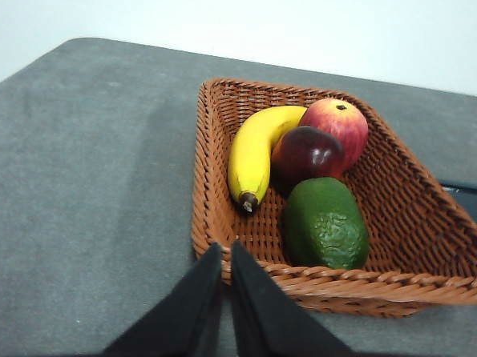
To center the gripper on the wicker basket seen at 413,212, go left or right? Right
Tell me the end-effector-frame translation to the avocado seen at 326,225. 6.5 centimetres right, then 5.1 centimetres down, then 10.7 centimetres forward
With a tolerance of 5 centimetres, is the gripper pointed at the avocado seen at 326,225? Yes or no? No
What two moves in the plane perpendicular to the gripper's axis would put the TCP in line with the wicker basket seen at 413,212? 14.9 centimetres right, then 6.7 centimetres down
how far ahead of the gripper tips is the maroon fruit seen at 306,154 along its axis Around 18.6 centimetres
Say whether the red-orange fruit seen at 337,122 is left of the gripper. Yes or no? No
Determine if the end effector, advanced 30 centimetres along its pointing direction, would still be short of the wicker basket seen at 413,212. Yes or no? No
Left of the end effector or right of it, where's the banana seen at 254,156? Right
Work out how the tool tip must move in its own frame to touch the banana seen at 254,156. 2.3 centimetres right, then 3.1 centimetres down, then 19.0 centimetres forward
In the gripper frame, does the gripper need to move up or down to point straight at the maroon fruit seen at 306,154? Down
